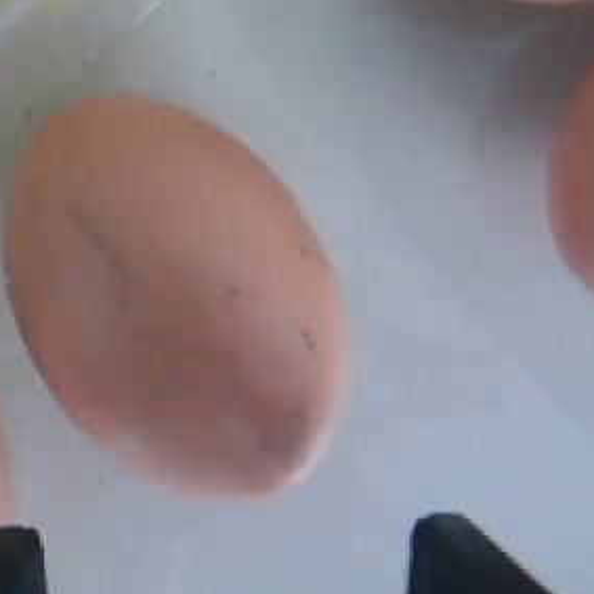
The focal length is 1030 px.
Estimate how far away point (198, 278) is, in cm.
12.9
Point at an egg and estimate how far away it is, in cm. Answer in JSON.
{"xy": [171, 320], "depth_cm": 12.8}
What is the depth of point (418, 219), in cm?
16.8
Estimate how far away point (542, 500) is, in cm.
17.6
